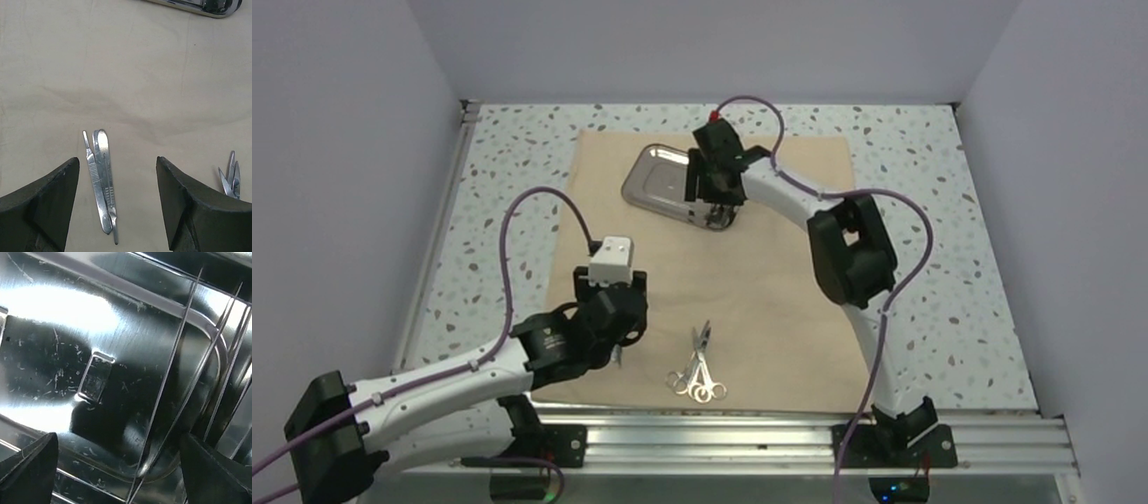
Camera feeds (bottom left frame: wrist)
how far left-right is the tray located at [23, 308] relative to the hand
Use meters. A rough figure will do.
Best guess: 0.05 m to the left.
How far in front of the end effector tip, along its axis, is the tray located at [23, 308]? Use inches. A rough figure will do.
2 in from the fingertips.
